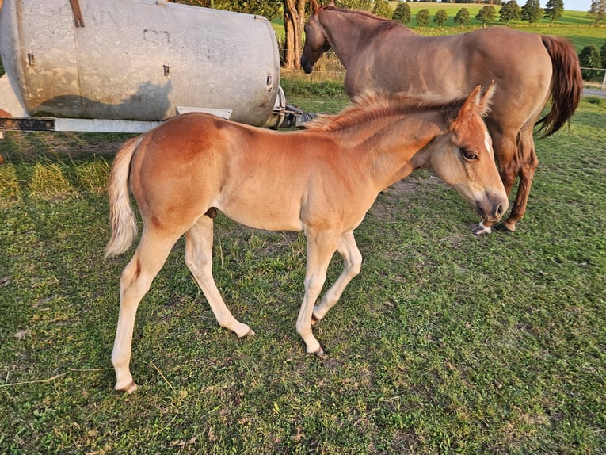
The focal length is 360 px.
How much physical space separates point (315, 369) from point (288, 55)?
15483 millimetres

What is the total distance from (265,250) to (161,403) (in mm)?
1912

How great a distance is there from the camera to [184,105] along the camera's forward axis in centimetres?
472

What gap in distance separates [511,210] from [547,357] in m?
2.66

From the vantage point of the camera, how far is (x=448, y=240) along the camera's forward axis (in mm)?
4225

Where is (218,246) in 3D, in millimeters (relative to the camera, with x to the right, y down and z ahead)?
(-900, 197, 3817)

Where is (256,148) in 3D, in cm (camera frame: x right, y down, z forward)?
(-29, -49, 226)

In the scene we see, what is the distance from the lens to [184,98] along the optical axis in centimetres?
465

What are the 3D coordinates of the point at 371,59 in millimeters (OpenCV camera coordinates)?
(995, -2430, 5190)

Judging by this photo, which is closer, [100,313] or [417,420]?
[417,420]

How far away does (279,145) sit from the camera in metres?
2.30

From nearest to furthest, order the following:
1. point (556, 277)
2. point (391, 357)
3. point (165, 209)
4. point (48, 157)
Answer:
point (165, 209), point (391, 357), point (556, 277), point (48, 157)

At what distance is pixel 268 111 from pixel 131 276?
3863 millimetres

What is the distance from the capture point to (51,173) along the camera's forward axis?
180 inches

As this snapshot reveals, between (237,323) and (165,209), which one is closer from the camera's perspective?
(165,209)

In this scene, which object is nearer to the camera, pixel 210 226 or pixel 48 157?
pixel 210 226

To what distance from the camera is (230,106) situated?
502 cm

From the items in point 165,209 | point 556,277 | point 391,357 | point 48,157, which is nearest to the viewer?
point 165,209

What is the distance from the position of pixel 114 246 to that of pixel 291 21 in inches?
613

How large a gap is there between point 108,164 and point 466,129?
4.87 m

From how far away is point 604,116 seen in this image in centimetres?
1261

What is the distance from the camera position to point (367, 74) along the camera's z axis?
5214mm

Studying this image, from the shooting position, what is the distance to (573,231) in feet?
14.6
